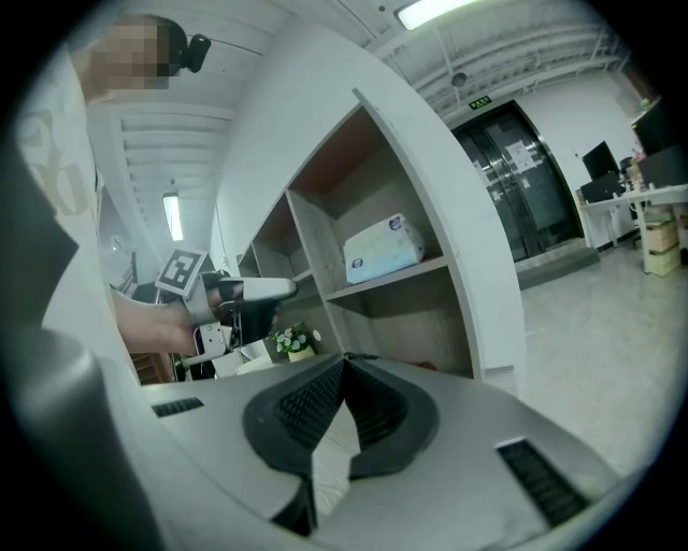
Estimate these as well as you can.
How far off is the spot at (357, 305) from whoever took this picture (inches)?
16.5 in
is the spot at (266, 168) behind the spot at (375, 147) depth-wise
yes
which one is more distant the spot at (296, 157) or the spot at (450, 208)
the spot at (296, 157)
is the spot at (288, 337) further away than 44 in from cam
no
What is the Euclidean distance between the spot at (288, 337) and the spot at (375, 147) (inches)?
27.3 in
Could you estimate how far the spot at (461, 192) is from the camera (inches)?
9.8 in
